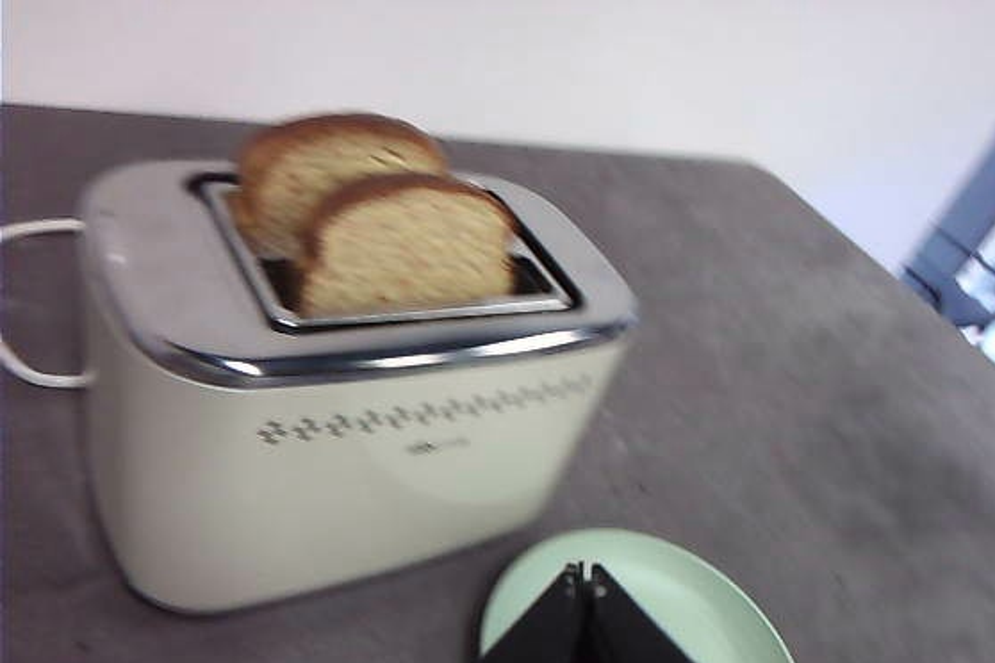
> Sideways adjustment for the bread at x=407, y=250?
7.9 cm to the left
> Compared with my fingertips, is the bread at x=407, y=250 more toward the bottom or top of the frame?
top
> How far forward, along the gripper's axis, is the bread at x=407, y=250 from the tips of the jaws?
25.2 cm
